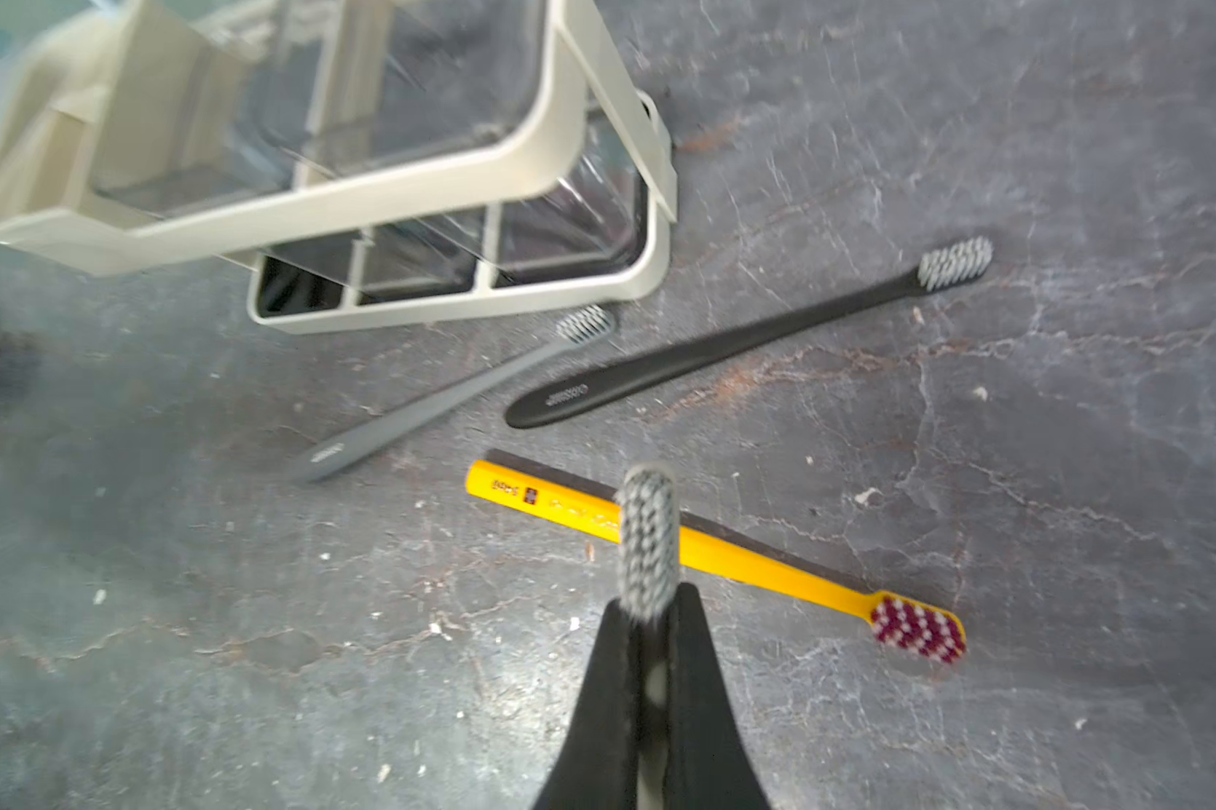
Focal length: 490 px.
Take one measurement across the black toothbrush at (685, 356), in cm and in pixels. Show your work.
Physical size: about 18.5 cm
Endpoints: (505, 418), (992, 251)
Size in pixels = sqrt((992 - 505)^2 + (418 - 251)^2) = 515 px
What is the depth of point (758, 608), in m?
0.166
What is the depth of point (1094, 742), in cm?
13.1
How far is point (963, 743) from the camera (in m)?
0.140
